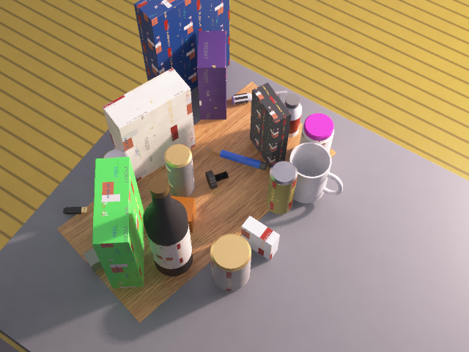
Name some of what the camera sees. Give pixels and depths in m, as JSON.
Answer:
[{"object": "bolt", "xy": [215, 178], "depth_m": 1.323}, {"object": "marker", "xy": [239, 158], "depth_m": 1.370}]

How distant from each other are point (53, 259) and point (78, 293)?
0.295 feet

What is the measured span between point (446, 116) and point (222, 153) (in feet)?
3.700

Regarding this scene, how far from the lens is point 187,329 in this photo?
1.208 meters

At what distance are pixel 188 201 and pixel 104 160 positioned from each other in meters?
0.212

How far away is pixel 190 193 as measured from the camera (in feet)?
4.371

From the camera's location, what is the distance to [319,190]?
1300 millimetres

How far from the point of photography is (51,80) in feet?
7.460

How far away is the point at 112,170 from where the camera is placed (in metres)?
1.128

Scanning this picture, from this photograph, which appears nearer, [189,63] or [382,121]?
[189,63]

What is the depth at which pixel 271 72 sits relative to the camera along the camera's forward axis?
7.526 ft

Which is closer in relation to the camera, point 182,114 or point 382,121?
point 182,114

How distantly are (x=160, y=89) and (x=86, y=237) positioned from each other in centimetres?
33.7

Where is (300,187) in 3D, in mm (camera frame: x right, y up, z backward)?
(131, -23, -1285)

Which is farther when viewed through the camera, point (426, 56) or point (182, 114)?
point (426, 56)

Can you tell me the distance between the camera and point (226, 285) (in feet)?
3.993

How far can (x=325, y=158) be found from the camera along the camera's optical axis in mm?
1295

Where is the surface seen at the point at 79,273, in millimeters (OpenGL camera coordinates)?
(-301, -190, -1261)
